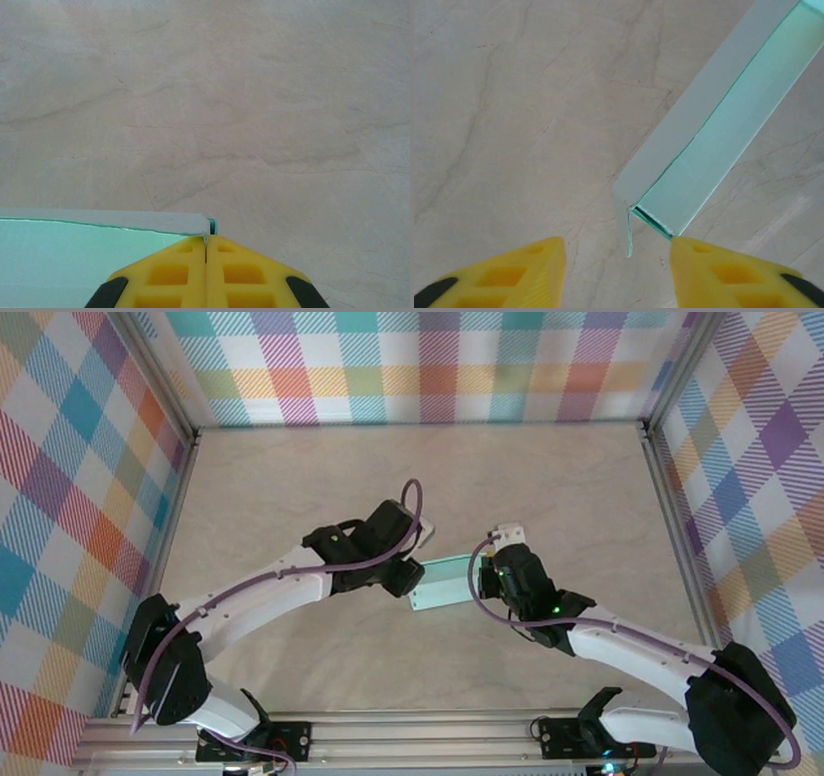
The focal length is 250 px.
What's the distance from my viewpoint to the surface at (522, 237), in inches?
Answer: 9.4
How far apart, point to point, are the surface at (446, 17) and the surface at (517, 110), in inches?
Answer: 5.3
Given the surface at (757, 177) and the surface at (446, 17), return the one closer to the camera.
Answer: surface at (757, 177)
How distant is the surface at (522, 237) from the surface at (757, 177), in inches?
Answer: 8.9
